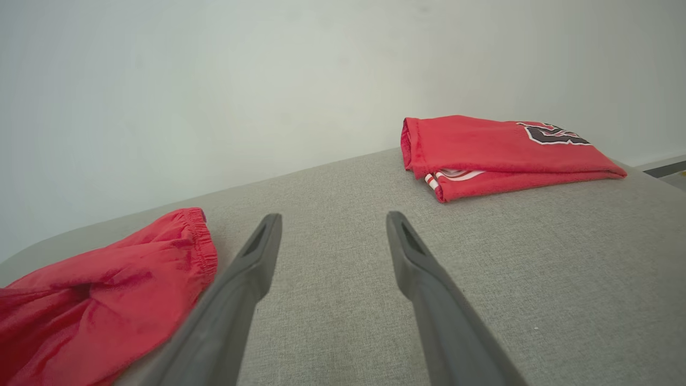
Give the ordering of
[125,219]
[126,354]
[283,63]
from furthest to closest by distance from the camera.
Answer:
[283,63], [125,219], [126,354]

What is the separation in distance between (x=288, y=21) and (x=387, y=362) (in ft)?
1.900

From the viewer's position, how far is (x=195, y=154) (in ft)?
1.976

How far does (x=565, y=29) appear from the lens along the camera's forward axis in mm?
512

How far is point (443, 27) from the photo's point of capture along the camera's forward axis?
50.5 centimetres

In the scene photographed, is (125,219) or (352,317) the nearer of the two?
(352,317)

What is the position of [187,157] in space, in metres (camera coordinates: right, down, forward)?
(-0.370, -0.131, 0.605)

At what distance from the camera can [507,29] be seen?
20.09 inches

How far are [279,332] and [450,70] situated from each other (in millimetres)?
591

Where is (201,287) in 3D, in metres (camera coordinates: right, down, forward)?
(-0.129, 0.066, 0.231)

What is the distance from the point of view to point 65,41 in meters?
0.475

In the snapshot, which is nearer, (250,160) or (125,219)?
(125,219)

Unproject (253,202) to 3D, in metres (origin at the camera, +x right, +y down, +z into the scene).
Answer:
(-0.134, -0.017, 0.380)

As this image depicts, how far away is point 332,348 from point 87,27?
729 mm

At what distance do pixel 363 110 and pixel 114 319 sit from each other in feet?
1.767

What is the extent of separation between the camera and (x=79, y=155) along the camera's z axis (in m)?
0.585

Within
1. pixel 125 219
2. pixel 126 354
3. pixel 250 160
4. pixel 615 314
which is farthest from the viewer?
pixel 250 160

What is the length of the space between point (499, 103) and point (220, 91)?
61.3cm

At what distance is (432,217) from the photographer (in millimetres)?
266

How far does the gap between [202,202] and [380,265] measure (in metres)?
0.333

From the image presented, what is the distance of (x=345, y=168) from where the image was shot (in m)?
0.422

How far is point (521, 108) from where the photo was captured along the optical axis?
0.589m

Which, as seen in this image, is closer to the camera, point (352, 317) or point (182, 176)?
point (352, 317)
